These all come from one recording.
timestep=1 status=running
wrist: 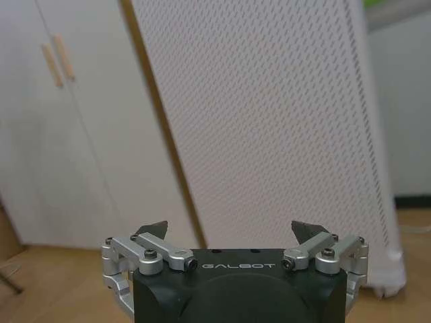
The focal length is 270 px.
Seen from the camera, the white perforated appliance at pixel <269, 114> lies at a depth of 61.6 cm.
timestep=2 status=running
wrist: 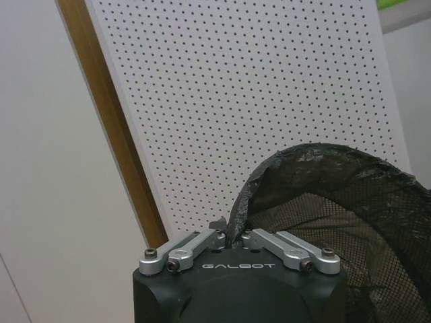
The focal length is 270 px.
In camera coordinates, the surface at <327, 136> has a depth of 53.2 cm.
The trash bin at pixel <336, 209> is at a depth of 27.2 cm.
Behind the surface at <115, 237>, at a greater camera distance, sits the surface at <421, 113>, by 34.0 cm.
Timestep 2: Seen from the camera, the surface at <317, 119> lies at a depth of 52.5 cm.
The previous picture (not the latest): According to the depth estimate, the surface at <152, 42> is 70.7 cm from the camera.
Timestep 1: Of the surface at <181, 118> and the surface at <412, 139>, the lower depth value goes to the surface at <181, 118>.
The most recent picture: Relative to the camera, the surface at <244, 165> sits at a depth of 55.2 cm.
